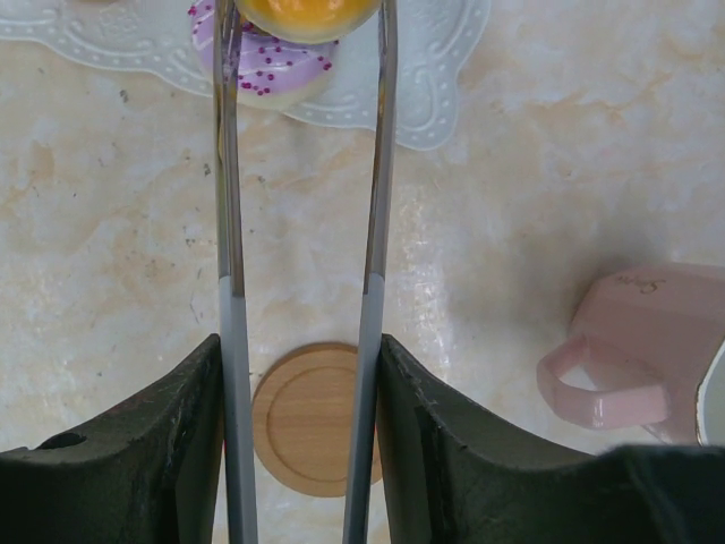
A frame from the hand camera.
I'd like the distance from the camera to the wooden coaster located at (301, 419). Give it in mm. 275 mm.
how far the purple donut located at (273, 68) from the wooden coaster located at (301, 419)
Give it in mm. 184 mm.
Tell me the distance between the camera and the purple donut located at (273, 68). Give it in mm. 205 mm.
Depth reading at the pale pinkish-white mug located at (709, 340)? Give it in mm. 180 mm.
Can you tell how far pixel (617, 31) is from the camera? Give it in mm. 268 mm.
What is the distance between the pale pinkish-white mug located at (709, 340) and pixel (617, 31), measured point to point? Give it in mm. 174 mm.
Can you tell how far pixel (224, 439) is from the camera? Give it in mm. 122 mm.
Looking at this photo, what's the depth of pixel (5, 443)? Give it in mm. 264 mm.
